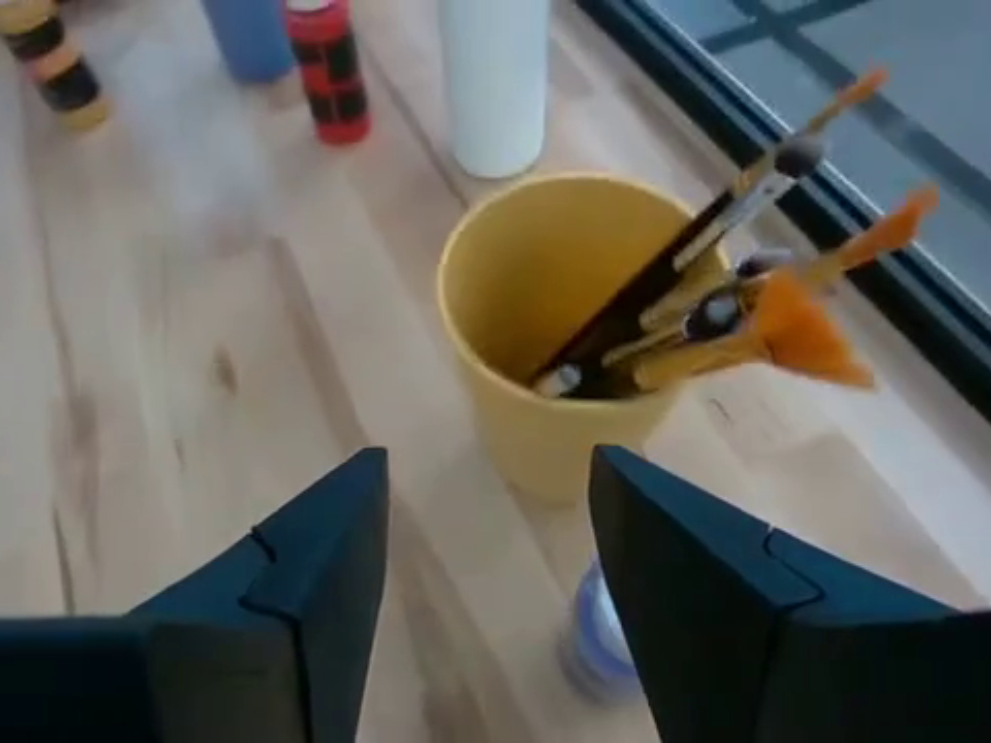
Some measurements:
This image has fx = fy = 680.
Question: Relative to where the hand is now, is the small purple white-capped bottle at pixel column 595, row 632 left or right?
Answer: Right.

Question: How far must I push the gripper forward so the fingertips line up with the small purple white-capped bottle at pixel column 595, row 632? Answer in centimeters.
Answer: Approx. 3.3 centimeters.

Question: Looking at this wrist-camera photo, should the end effector go up or down to be pointed right at the small purple white-capped bottle at pixel column 595, row 632?
Answer: Down.

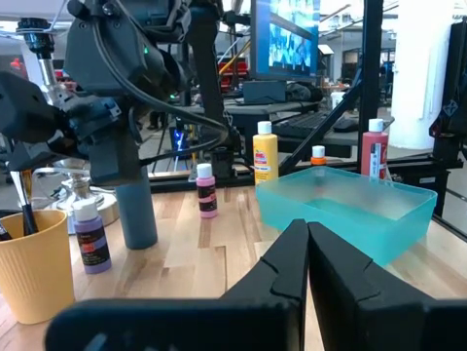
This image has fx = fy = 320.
Question: Relative to where the hand is now, is the yellow cup at pixel column 20, row 263 left or right?
Answer: Left.

Question: How far must I push the gripper forward so the fingertips line up with the yellow cup at pixel column 20, row 263? Answer in centimeters.
Answer: Approx. 17.5 centimeters.

Question: Looking at this wrist-camera photo, should the end effector go up or down to be pointed right at the yellow cup at pixel column 20, row 263?
Answer: Down.

